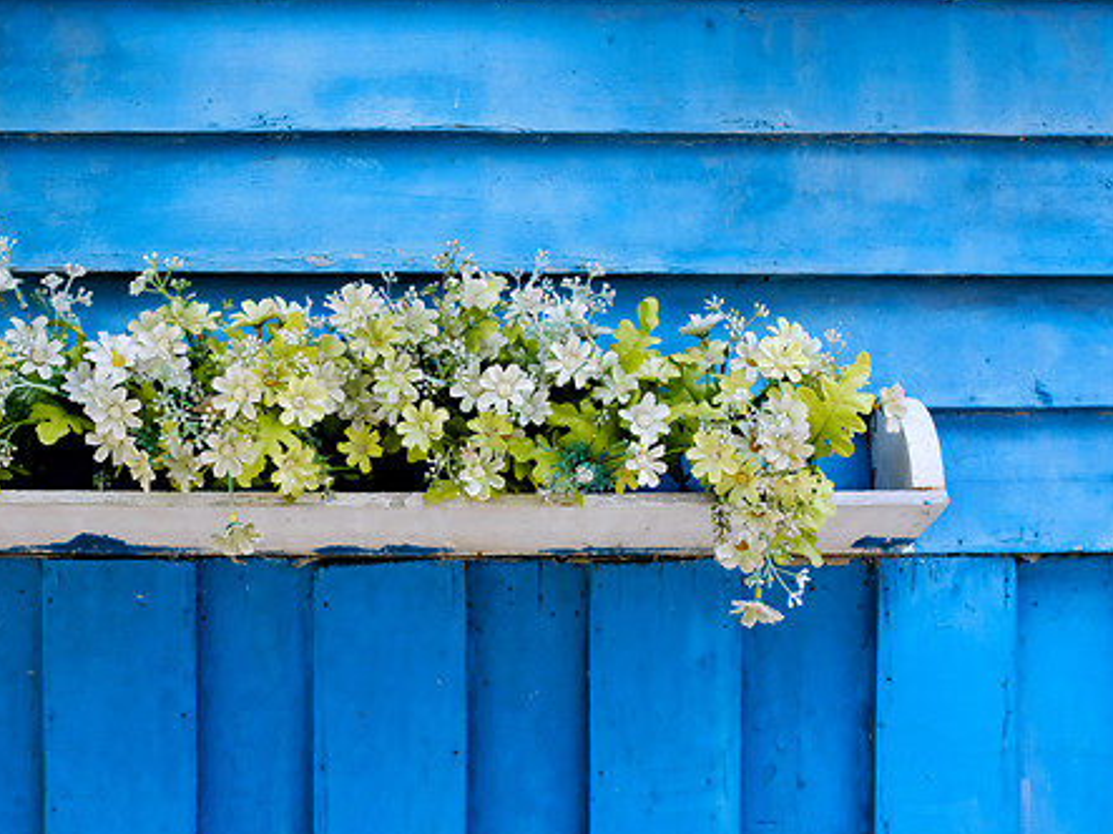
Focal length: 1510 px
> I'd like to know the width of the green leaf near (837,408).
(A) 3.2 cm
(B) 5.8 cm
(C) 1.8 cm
(B)
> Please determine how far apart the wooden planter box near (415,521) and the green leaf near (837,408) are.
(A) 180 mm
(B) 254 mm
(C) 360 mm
(C)
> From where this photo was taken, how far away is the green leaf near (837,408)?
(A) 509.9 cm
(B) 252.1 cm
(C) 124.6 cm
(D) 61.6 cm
(C)
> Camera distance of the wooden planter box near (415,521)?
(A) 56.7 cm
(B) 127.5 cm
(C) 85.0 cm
(B)
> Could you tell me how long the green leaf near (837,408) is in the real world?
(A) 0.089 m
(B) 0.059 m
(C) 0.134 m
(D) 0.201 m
(A)
